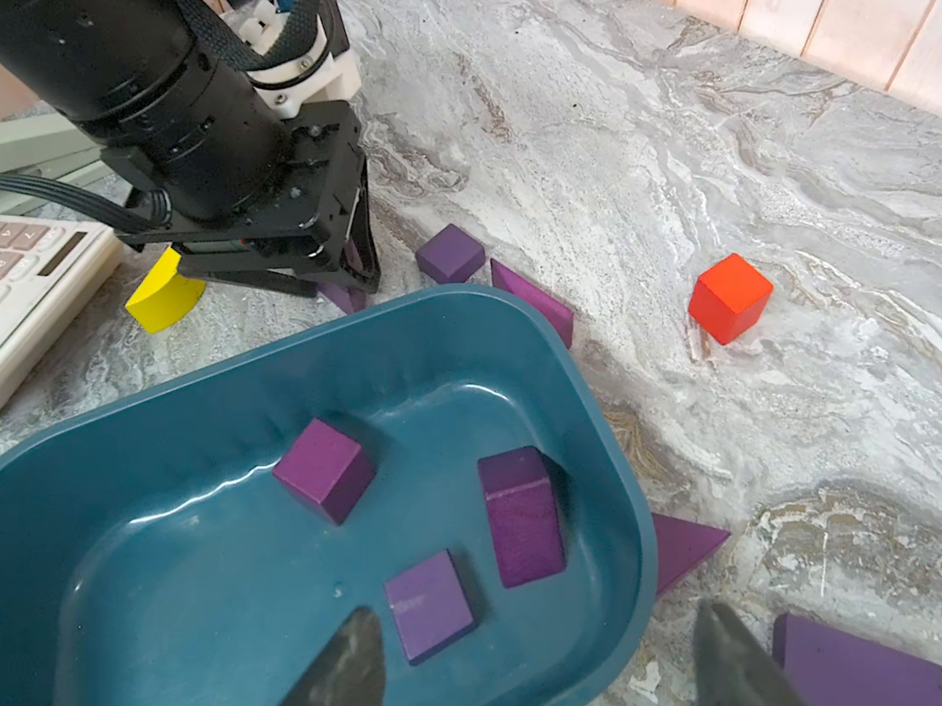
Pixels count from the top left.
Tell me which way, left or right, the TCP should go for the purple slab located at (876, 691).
right
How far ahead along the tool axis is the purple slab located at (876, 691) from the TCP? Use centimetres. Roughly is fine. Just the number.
8
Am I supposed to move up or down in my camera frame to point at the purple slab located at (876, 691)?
down
